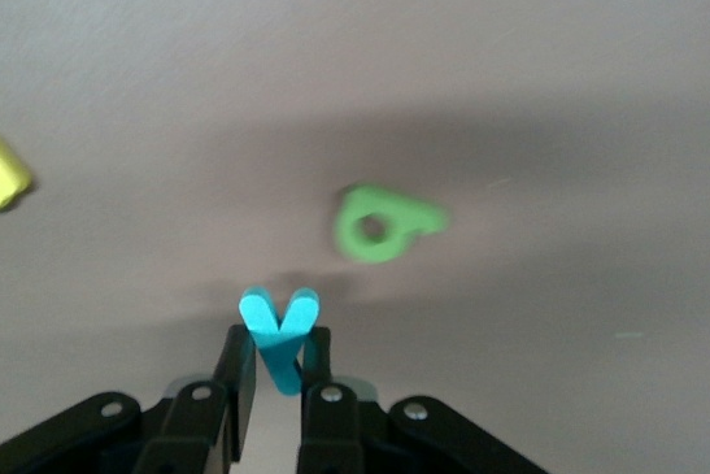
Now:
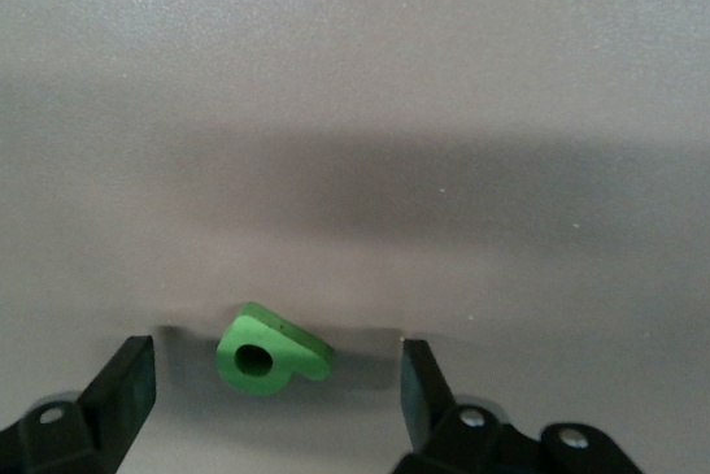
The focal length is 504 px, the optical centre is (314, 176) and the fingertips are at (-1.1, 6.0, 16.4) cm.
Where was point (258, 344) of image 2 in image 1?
[376, 211]
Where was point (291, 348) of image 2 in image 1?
[408, 209]
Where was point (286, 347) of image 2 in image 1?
[402, 209]
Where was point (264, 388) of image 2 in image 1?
[392, 251]
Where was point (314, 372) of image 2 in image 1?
[434, 223]
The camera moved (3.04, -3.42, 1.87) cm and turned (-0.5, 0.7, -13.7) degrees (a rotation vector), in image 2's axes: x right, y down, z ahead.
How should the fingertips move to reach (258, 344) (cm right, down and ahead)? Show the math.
Match in image 1: (376, 211)
Lens distortion: small
With the camera's turn undone = (376, 211) rotated by (0.5, -0.7, 13.7) degrees = (360, 220)
Shift in y = 220 - 344 = -124 px
Pixels from centre = 220 - 176 = 44 px
Depth = (focal length * move down - pixels from centre * move ahead) / shift = (504 * (-3.42) - 44 * 1.87) / (-124) = (-1723.68 - 82.28) / (-124) = -1805.96 / (-124) = 14.6 cm
Right of the camera = (x - centre x) * depth / focal length = (258 - 314) * 14.6 / 504 = -1.6 cm
Down from the camera = (y - centre y) * depth / focal length = (344 - 176) * 14.6 / 504 = 4.9 cm
Offset = (right, down, depth) - fingertips = (-1.6, 4.9, 14.6) - (-1.1, 6.0, 16.4) = (-0.5, -1.1, -1.8) cm
Would closing now pinch that exact spot? maybe
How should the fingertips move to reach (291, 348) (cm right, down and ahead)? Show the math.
Match in image 1: (408, 209)
Lens distortion: small
With the camera's turn undone = (408, 209) rotated by (0.5, -0.7, 13.7) degrees = (392, 225)
Shift in y = 225 - 348 = -123 px
Pixels from centre = 225 - 176 = 49 px
Depth = (focal length * move down - pixels from centre * move ahead) / shift = (504 * (-3.42) - 49 * 1.87) / (-123) = (-1723.68 - 91.63) / (-123) = -1815.31 / (-123) = 14.8 cm
Right of the camera = (x - centre x) * depth / focal length = (291 - 314) * 14.8 / 504 = -0.7 cm
Down from the camera = (y - centre y) * depth / focal length = (348 - 176) * 14.8 / 504 = 5.1 cm
Offset = (right, down, depth) - fingertips = (-0.7, 5.1, 14.8) - (-1.1, 6.0, 16.4) = (0.4, -0.9, -1.6) cm
Would closing now pinch that exact spot? maybe
